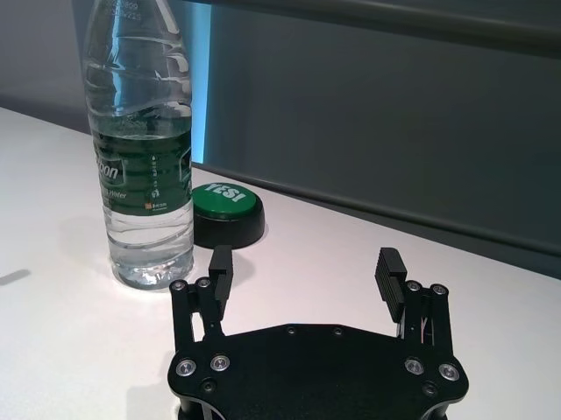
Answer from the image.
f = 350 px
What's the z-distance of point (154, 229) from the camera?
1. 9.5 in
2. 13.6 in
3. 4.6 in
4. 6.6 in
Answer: 1. 9.5 in
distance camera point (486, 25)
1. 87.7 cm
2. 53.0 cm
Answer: 2. 53.0 cm
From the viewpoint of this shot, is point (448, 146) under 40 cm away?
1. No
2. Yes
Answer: 1. No
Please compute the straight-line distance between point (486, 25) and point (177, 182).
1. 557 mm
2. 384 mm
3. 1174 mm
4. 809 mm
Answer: 1. 557 mm
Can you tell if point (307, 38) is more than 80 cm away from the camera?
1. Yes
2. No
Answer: 2. No
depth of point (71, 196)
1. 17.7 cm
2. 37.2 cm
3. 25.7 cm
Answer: 2. 37.2 cm
